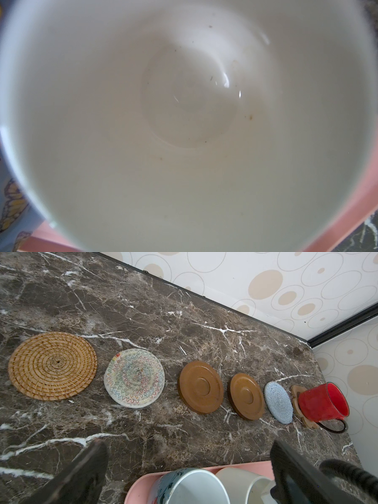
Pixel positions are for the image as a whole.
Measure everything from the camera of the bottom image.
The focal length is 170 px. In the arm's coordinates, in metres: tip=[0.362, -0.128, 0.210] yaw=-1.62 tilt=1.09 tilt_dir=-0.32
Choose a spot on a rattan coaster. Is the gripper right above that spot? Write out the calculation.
Rattan coaster: pixel (52, 366)
Where the gripper would land: (125, 463)
Error right in the image ≈ -0.129 m
Error up in the image ≈ 0.117 m
Image right, in the arm's axes = (cos(yaw), sin(yaw)) = (cos(-1.62), sin(-1.62)) = (-0.049, -0.999)
Image up, in the arm's axes = (-sin(yaw), cos(yaw)) = (0.999, -0.049)
Move = error right × image right + error up × image up = -0.129 × (-0.049, -0.999) + 0.117 × (0.999, -0.049) = (0.123, 0.123) m
Target = tip + move = (0.362, -0.128) + (0.123, 0.123) = (0.485, -0.005) m
Distance to move = √(0.123² + 0.123²) = 0.174 m
Lined up (within 0.02 m)? 0.174 ≥ 0.02, so no
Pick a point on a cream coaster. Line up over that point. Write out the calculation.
Cream coaster: pixel (135, 378)
Where the gripper would land: (125, 463)
Error right in the image ≈ -0.009 m (as if seen from straight overhead; perspective puts the point's pixel right of the landing spot)
Error up in the image ≈ 0.124 m
Image right, in the arm's axes = (cos(yaw), sin(yaw)) = (cos(-1.62), sin(-1.62)) = (-0.049, -0.999)
Image up, in the arm's axes = (-sin(yaw), cos(yaw)) = (0.999, -0.049)
Move = error right × image right + error up × image up = -0.009 × (-0.049, -0.999) + 0.124 × (0.999, -0.049) = (0.124, 0.003) m
Target = tip + move = (0.362, -0.128) + (0.124, 0.003) = (0.486, -0.125) m
Distance to move = √(0.124² + 0.003²) = 0.124 m
Already lined up (within 0.02 m)? 0.124 ≥ 0.02, so no
